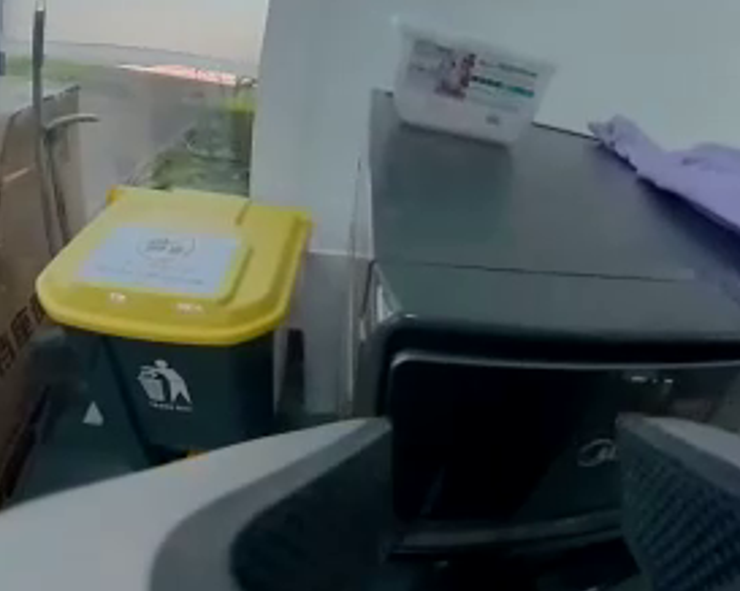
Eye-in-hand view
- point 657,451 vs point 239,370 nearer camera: point 657,451
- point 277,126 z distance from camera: 82.6 cm
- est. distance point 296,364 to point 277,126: 61.1 cm
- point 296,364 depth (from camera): 113.4 cm
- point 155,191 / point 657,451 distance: 88.1 cm
